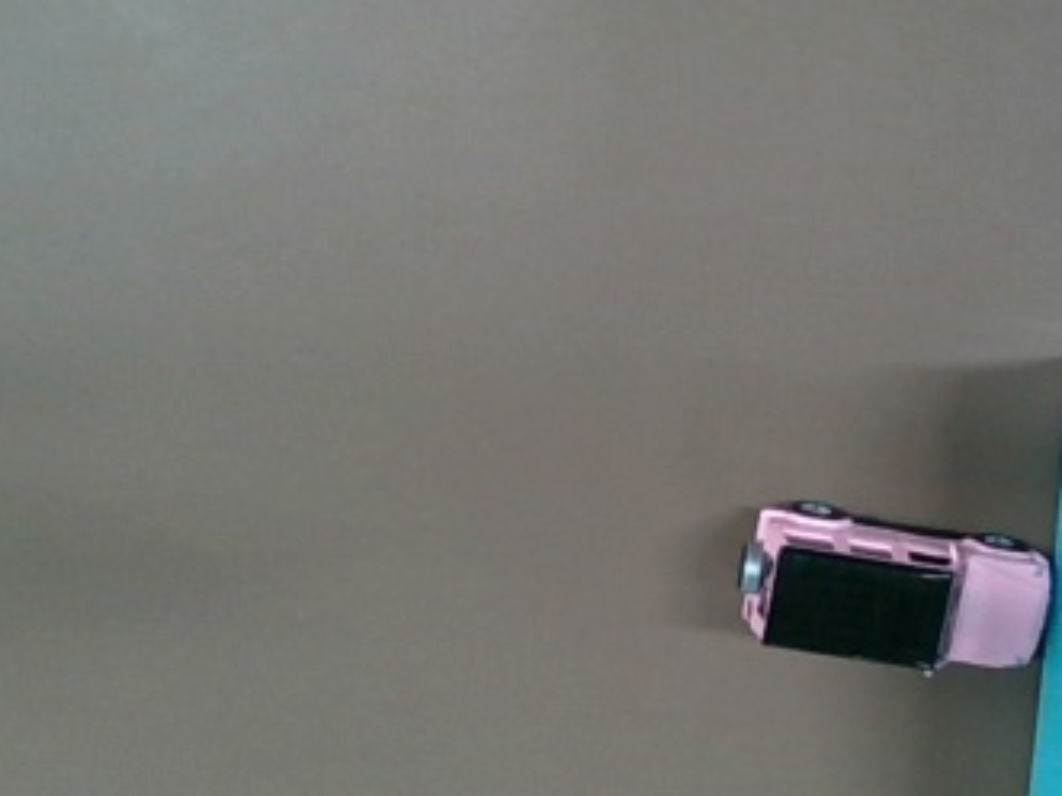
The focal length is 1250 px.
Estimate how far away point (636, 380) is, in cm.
52.1
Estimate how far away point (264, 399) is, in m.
0.520
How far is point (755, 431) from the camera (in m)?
0.526
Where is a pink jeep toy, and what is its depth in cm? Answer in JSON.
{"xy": [842, 585], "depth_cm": 49.3}
